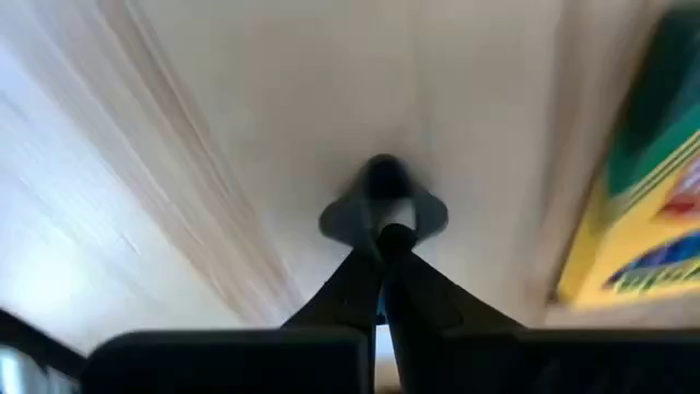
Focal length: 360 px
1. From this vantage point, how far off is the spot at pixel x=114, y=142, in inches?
3.0 inches
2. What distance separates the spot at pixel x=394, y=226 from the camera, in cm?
10.0 centimeters
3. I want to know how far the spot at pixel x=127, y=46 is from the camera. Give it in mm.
64 millimeters
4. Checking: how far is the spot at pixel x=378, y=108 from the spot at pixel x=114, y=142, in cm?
5.8 centimeters
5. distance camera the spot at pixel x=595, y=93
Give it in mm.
80 millimeters
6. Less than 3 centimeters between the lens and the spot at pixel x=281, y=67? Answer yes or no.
No
